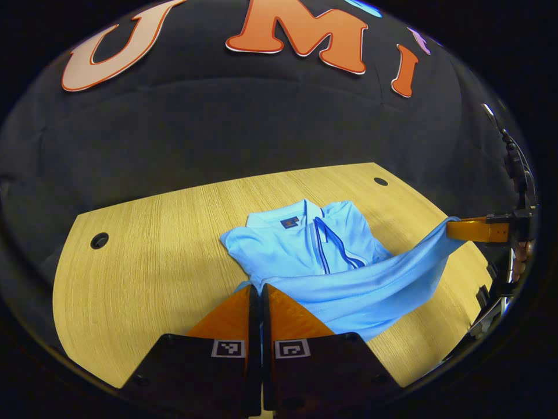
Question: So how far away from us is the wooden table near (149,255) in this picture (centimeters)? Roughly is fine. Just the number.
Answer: 27

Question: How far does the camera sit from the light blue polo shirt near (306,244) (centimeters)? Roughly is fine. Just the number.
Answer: 33

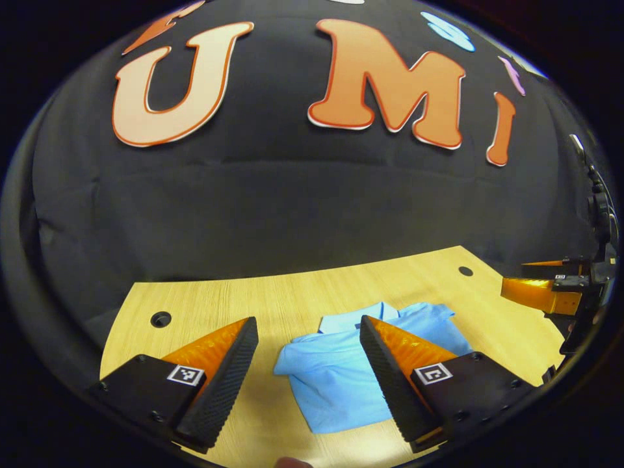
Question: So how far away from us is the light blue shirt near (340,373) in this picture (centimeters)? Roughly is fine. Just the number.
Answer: 26

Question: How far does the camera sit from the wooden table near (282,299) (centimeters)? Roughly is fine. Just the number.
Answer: 44

